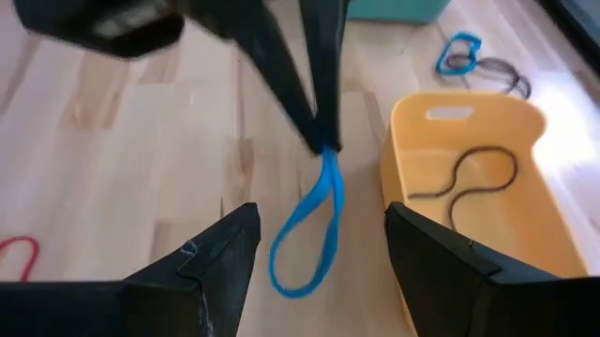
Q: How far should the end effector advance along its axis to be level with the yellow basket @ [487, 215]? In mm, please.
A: Around 91 millimeters
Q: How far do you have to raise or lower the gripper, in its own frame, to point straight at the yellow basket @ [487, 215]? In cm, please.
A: Down: 5.2 centimeters
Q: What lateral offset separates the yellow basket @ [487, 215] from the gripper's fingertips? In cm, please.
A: Right: 12.2 centimeters
